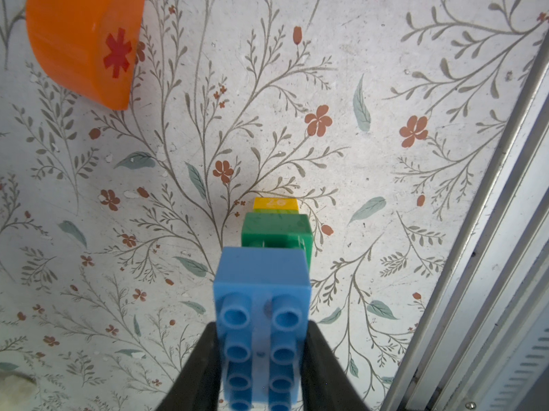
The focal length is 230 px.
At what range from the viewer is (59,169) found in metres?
0.16

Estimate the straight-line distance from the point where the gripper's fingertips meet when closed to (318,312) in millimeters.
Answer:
134

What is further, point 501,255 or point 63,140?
point 501,255

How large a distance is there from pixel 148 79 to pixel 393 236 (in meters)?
0.20

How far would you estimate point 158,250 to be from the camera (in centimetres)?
19.1

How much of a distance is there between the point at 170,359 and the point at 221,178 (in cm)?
20.8

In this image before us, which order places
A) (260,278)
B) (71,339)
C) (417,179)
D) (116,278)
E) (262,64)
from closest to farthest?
(260,278), (262,64), (417,179), (116,278), (71,339)

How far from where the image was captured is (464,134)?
150 millimetres

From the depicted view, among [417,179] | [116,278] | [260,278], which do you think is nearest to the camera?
[260,278]

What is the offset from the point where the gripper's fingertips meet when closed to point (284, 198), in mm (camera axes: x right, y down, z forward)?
(10, -55, 75)

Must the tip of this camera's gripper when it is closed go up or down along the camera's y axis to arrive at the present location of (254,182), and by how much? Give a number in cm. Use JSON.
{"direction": "up", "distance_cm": 6.6}

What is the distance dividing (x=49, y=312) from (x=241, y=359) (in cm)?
26.5

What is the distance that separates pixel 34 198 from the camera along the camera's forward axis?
174 mm

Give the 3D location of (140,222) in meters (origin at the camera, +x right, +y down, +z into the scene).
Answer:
(-0.107, 0.012, 0.181)

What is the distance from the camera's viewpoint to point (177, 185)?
0.17 metres

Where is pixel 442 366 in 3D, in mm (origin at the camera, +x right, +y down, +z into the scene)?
(171, 153, 241)

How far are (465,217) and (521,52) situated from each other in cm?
9.7

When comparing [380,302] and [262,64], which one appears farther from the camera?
[380,302]

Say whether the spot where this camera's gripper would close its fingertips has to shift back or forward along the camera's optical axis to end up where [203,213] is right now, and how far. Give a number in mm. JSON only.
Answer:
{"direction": "forward", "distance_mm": 81}

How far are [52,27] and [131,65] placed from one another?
1.48 inches

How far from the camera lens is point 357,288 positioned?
0.20 metres

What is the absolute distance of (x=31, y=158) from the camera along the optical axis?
0.530 ft

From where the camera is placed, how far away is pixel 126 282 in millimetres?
206

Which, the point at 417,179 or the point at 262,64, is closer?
the point at 262,64

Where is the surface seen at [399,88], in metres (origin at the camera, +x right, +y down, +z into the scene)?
(0.075, -0.067, 0.141)

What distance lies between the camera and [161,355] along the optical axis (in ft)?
0.81

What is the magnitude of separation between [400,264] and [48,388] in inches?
16.92
